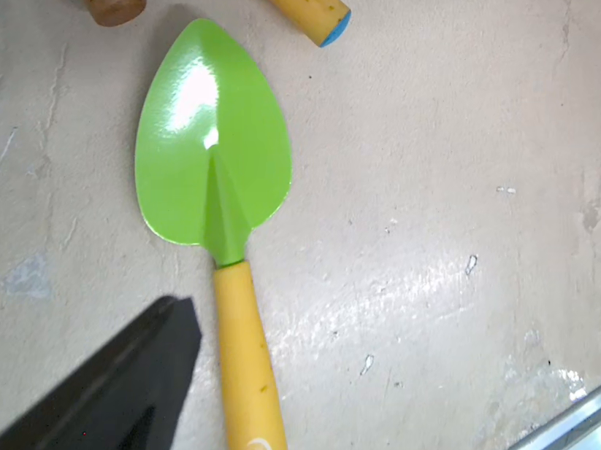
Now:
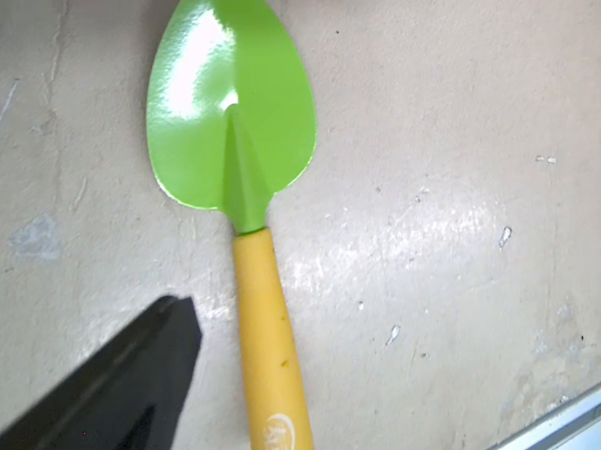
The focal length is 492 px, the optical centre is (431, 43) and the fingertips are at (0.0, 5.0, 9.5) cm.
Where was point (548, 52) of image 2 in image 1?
[503, 90]
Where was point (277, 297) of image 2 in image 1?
[256, 326]
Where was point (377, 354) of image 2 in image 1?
[352, 385]
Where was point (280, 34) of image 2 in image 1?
[258, 80]
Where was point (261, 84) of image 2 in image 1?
[240, 126]
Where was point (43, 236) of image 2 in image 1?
[33, 275]
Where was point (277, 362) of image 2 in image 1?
[257, 388]
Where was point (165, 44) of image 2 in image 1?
[153, 91]
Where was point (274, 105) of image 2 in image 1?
[252, 145]
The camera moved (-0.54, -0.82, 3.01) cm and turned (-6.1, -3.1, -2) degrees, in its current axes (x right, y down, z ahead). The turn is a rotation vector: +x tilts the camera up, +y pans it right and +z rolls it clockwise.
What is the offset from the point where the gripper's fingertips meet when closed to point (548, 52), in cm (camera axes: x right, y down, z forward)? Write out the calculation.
Same point in image 1: (503, 90)
Lens distortion: small
Without the rotation = (503, 90) rotated by (6.1, 3.1, 2) degrees = (529, 41)
Shift in x = 529 − 548 = -19 px
Pixels from centre = 529 − 431 = 98 px
Depth = (focal length × move right − pixels from centre × move ahead) / shift = (492 × (-0.54) − 98 × 3.01) / (-19) = (-265.68 − 294.98) / (-19) = -560.66 / (-19) = 29.5 cm
Right of the camera = (x − centre x) × depth / focal length = (548 − 431) × 29.5 / 492 = 7.0 cm
Down from the camera = (y − centre y) × depth / focal length = (52 − 43) × 29.5 / 492 = 0.5 cm
Offset = (right, down, depth) − fingertips = (7.0, 0.5, 29.5) − (0.0, 5.0, 9.5) = (7.0, -4.5, 20.0) cm
Between the fingers? no
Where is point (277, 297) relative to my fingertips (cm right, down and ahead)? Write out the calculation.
Same point in image 1: (256, 326)
Lens distortion: small
Without the rotation = (256, 326) rotated by (6.1, 3.1, 2) degrees = (285, 251)
Shift in y = 251 − 297 = -46 px
Pixels from centre = 251 − 43 = 208 px
Depth = (focal length × move down − pixels from centre × move ahead) / shift = (492 × (-0.82) − 208 × 3.01) / (-46) = (-403.44 − 626.08) / (-46) = -1029.52 / (-46) = 22.4 cm
Right of the camera ≈ -7.0 cm
Down from the camera ≈ 10.9 cm
Offset = (right, down, depth) − fingertips = (-7.0, 10.9, 22.4) − (0.0, 5.0, 9.5) = (-7.0, 5.9, 12.9) cm
Between the fingers? no
